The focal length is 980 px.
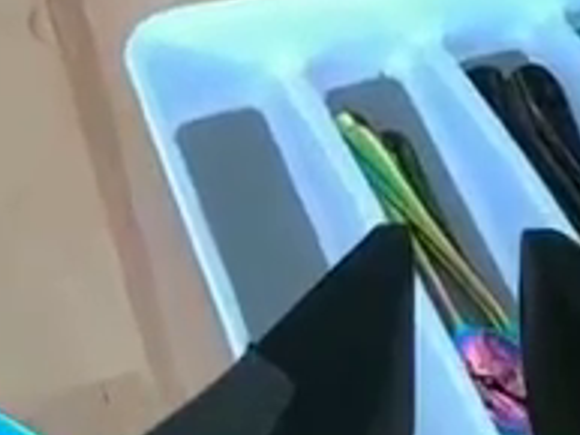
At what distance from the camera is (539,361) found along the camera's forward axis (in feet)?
0.314

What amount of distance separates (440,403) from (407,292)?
0.735ft

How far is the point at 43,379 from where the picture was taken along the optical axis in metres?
0.320

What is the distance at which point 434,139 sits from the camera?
0.384m

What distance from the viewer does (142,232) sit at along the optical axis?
349 mm

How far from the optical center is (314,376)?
72mm

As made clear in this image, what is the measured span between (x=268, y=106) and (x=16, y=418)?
14.2 centimetres

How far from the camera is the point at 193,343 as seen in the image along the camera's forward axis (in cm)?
33.3

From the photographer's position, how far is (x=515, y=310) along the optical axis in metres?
0.347

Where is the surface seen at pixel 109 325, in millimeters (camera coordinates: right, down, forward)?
(-58, 34, 332)

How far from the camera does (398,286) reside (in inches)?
3.47

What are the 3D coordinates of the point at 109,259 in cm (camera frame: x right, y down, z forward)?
(-6.0, 1.3, 34.3)

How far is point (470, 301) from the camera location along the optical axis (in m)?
0.346

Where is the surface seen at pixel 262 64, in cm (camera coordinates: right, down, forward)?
(-1.0, -5.8, 37.0)

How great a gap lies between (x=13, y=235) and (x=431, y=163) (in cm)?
15.4
